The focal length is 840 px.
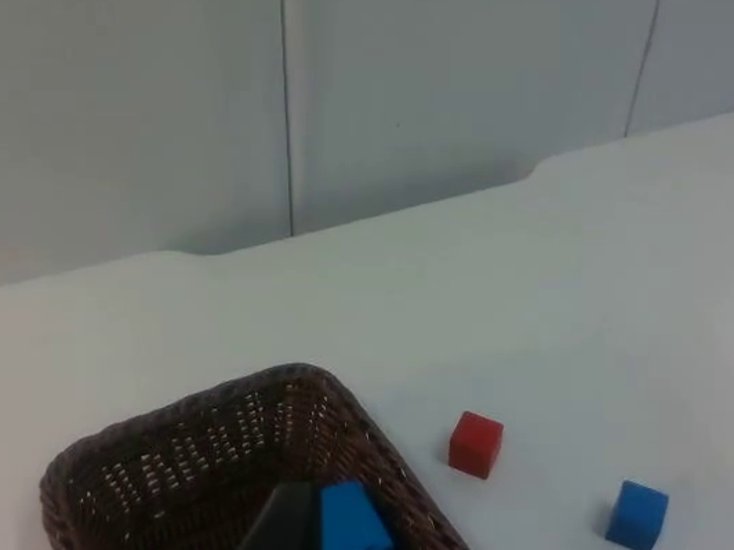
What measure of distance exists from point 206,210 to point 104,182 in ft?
0.32

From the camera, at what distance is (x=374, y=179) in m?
0.84

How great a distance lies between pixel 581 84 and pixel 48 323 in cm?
57.5

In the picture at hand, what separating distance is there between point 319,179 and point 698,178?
1.331 ft

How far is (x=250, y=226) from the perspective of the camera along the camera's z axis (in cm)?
80.5

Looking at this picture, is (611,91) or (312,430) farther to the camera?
(611,91)

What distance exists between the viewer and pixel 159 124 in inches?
27.68

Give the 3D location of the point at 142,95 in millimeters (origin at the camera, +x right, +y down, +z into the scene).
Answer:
(-179, -143, 681)

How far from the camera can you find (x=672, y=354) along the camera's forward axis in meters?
0.68

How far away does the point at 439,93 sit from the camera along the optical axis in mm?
814

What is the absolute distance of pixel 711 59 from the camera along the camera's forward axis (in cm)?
96.6

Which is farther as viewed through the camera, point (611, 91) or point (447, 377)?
point (611, 91)

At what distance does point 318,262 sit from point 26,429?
0.950 feet

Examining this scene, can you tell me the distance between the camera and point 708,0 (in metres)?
0.91

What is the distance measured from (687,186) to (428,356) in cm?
39.3

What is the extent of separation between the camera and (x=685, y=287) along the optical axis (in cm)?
75.5

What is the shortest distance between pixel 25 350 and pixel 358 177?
1.136ft

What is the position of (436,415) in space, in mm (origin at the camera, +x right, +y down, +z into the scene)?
(51, 103, 619)

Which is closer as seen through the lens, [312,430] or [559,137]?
[312,430]

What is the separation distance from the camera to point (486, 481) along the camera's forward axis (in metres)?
0.57

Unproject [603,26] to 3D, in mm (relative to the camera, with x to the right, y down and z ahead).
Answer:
(234, -245, 861)
